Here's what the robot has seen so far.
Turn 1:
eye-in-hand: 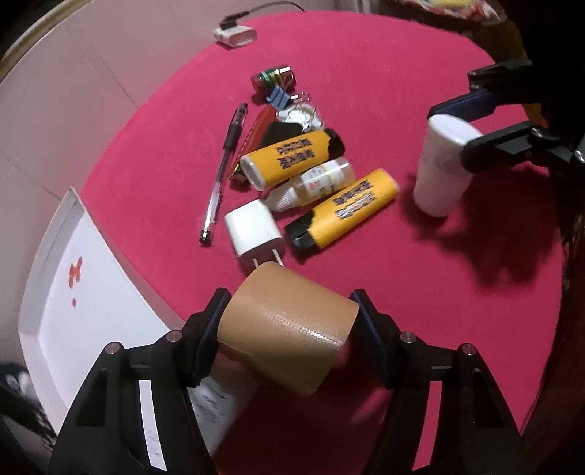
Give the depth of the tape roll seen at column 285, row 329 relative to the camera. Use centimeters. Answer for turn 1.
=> 7.9
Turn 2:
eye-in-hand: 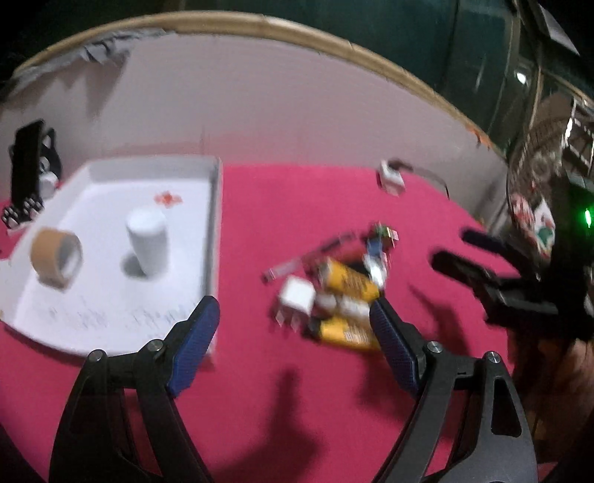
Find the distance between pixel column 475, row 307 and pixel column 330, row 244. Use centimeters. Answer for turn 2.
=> 23.5
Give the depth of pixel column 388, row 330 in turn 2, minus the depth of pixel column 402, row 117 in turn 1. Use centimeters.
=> -6.6
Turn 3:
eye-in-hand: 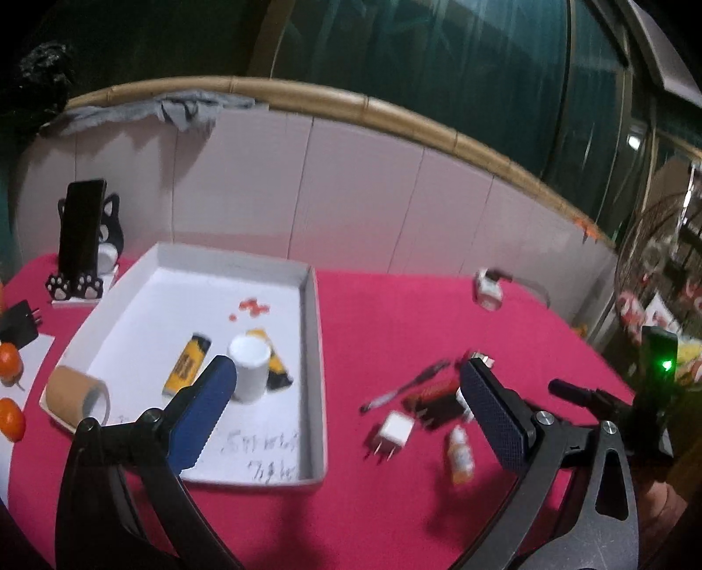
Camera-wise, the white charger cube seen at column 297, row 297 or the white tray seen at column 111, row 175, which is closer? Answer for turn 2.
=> white charger cube
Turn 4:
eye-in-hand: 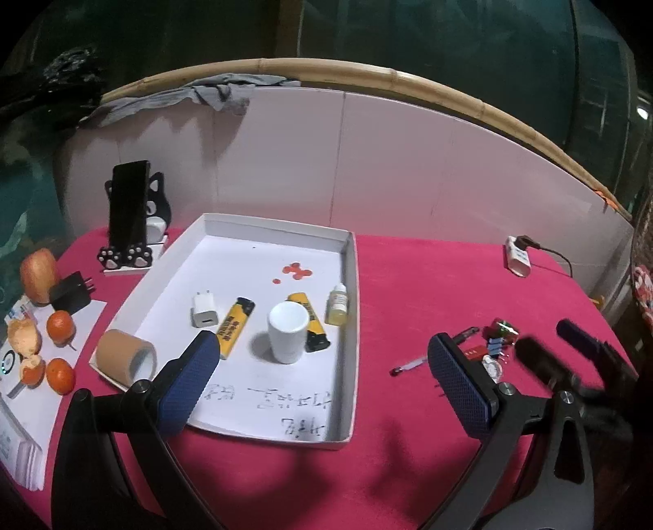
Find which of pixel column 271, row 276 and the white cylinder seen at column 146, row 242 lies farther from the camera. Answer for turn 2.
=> pixel column 271, row 276
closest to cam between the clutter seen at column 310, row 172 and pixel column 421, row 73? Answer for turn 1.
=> clutter seen at column 310, row 172
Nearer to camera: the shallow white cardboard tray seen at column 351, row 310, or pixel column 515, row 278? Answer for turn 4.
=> shallow white cardboard tray seen at column 351, row 310
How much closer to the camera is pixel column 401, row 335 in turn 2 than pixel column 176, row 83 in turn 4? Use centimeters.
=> 18.9
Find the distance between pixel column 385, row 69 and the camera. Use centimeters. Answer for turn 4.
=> 30.8
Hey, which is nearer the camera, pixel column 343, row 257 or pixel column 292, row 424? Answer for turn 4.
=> pixel column 292, row 424
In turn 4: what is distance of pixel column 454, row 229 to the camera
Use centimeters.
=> 46.5
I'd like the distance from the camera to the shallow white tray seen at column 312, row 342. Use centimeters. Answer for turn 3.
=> 27.9
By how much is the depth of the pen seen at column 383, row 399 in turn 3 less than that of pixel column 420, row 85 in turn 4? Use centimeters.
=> 6.8
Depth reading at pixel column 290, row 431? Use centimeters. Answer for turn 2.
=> 11.7
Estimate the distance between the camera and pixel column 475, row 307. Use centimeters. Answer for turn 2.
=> 24.0
